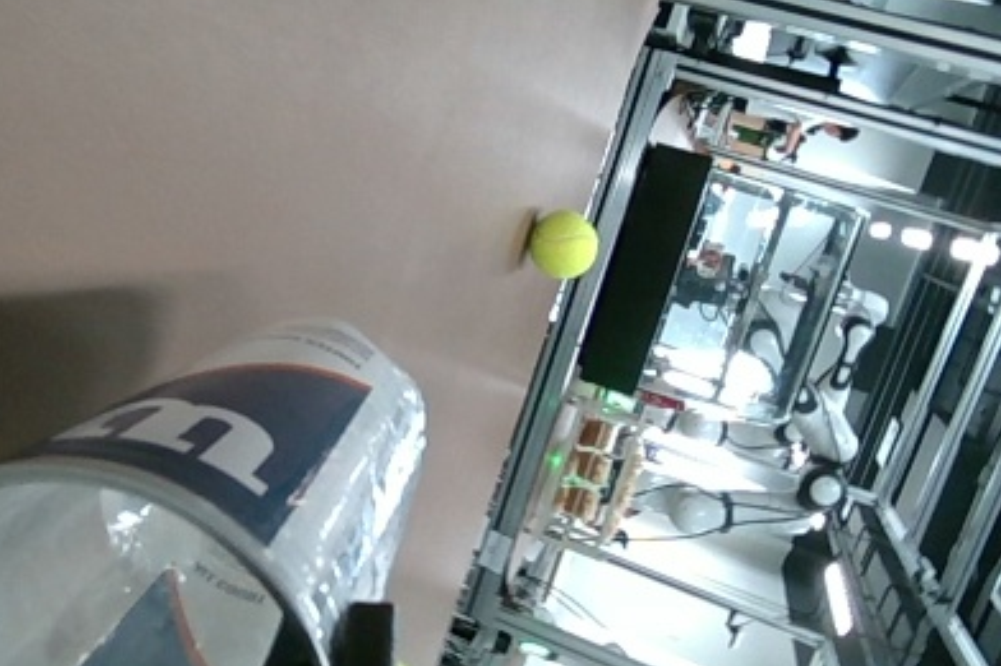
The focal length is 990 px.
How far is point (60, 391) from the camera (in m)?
0.288
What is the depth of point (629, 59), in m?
1.253
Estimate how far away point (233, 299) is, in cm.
38.1
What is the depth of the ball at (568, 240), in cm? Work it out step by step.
Real size ~ 6.5 cm
Edge pixels: (540, 269), (587, 222)
Size in the image = sqrt((587 - 540)**2 + (269 - 222)**2) = 66 px
Distance from the camera = focal length * real size / size in the image = 990 * 6.5 / 66 = 97.5 cm
